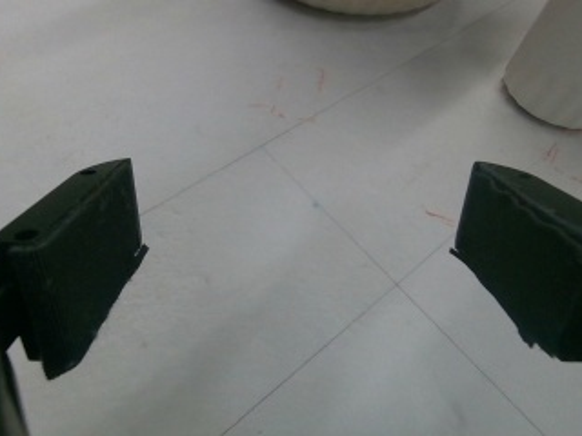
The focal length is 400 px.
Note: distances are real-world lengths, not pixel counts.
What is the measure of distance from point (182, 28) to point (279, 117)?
94 mm

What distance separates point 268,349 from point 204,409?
0.030 m

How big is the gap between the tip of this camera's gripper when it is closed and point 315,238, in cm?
6.8

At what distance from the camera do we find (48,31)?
230 mm

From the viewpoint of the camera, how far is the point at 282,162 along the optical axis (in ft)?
0.636

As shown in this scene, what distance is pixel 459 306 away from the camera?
16.3 centimetres

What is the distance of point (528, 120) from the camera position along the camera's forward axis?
0.733 feet

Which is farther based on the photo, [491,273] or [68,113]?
[68,113]

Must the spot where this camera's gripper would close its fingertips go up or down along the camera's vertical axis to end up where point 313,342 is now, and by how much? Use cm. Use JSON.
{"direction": "down", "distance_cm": 5.2}

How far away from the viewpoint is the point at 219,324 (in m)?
0.151

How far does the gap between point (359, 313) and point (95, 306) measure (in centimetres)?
10.6

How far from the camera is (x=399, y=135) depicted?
0.689 ft

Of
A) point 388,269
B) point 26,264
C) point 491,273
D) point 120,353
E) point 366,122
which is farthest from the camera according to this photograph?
point 366,122

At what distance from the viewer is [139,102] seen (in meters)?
0.206

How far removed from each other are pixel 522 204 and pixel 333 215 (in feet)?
0.346

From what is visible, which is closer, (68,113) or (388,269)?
(388,269)

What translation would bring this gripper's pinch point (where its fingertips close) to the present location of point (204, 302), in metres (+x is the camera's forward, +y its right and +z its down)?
(0.047, -0.034, 0.038)

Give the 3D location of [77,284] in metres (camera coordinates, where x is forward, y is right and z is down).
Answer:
(0.072, -0.040, 0.013)

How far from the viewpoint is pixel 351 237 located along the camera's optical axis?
176 millimetres

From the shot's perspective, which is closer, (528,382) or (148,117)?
(528,382)

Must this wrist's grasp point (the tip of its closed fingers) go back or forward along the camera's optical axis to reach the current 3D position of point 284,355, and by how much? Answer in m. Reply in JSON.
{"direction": "forward", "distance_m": 0.039}

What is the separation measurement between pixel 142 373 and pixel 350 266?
9.1 centimetres

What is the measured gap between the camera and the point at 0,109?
0.195 meters

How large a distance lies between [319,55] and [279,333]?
167 millimetres

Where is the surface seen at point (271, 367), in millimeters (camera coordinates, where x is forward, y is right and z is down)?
(144, -7, 55)

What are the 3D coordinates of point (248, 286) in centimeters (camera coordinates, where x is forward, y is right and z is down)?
(16.0, -1.7, 2.8)

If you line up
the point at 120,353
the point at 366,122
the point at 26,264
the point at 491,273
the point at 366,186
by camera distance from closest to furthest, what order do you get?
the point at 26,264
the point at 491,273
the point at 120,353
the point at 366,186
the point at 366,122
